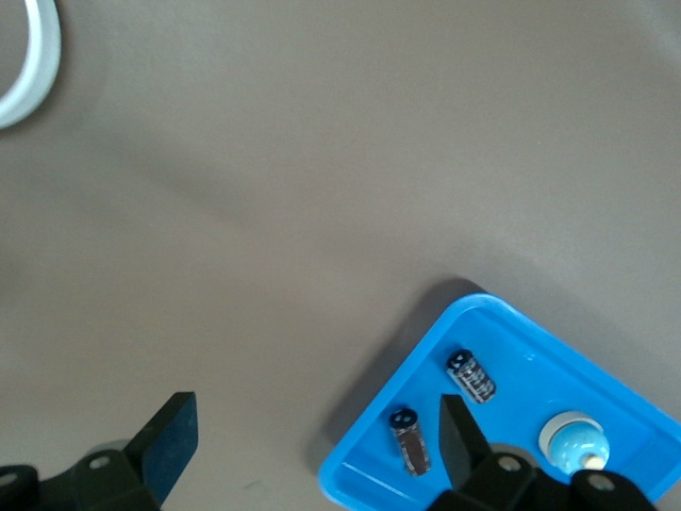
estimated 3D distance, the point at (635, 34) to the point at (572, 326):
26.3 cm
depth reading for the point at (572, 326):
40.9 cm
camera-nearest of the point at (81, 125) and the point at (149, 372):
the point at (81, 125)
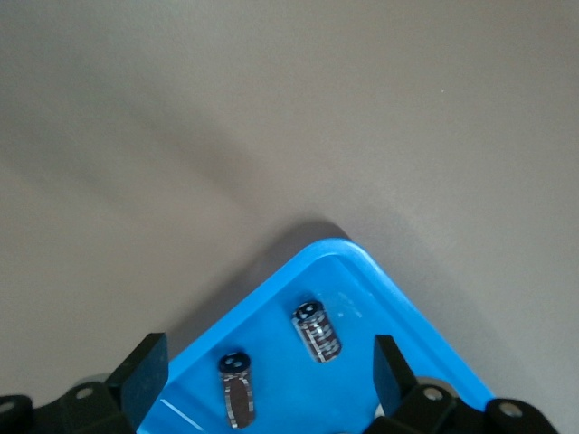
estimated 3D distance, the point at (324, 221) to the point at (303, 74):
11.8 cm
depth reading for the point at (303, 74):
26.4 cm
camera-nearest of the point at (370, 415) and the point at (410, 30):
the point at (410, 30)
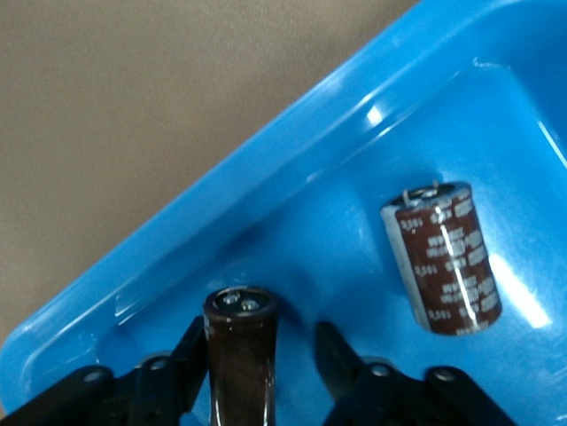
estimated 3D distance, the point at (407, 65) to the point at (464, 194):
4.3 cm
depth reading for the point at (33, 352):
13.5 cm
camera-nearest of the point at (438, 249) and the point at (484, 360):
the point at (438, 249)
